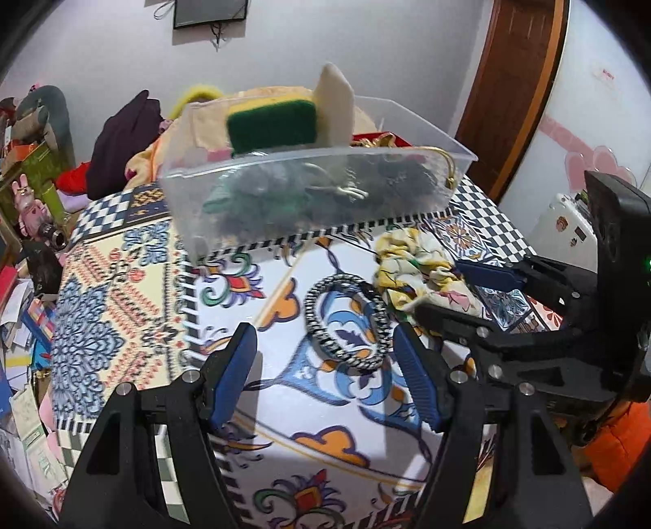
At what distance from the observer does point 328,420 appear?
0.375 feet

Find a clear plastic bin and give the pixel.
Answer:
[308,195]

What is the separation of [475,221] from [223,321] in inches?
10.66

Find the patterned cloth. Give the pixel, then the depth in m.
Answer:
[122,285], 0.145 m

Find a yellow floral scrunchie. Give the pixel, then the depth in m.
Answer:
[415,272], 0.159 m

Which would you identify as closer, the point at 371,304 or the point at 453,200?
the point at 371,304

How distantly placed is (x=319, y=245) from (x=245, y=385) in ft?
0.374

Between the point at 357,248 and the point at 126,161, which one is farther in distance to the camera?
the point at 126,161

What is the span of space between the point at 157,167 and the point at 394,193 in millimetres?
569

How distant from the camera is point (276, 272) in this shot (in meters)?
0.172

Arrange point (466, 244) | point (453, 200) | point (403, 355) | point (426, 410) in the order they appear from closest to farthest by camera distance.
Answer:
point (426, 410)
point (403, 355)
point (466, 244)
point (453, 200)

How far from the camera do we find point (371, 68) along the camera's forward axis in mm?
1308

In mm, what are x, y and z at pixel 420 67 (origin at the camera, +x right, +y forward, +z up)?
(723, 1374, 1493)

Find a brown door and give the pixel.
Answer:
(512, 90)

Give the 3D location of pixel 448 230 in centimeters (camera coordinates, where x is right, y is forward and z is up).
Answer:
(12.3, 22.9, 3.2)

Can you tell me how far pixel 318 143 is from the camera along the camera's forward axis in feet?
0.556

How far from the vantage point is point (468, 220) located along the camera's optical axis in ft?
0.812

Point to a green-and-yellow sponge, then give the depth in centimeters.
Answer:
(271, 126), 14.8 centimeters

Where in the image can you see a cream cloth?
(268, 93)

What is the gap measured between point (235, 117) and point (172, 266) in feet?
0.379

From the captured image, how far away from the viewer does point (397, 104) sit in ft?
0.864

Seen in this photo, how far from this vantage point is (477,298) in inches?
6.91

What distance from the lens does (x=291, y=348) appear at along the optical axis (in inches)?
5.47
